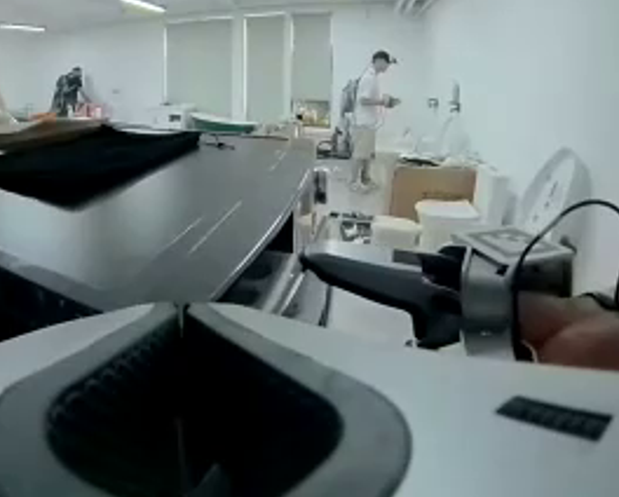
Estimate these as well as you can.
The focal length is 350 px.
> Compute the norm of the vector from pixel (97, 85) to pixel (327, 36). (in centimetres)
Looks like 316 cm.
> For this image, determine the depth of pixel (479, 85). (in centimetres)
I'd estimate 313 cm.
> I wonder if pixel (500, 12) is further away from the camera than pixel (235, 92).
Nope
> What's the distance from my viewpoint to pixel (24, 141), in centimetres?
Approximately 45 cm.
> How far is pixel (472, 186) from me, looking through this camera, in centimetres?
It's about 296 cm away.
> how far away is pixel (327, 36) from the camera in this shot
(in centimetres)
I'd say 403 cm.
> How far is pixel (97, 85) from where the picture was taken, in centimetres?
373 cm from the camera.
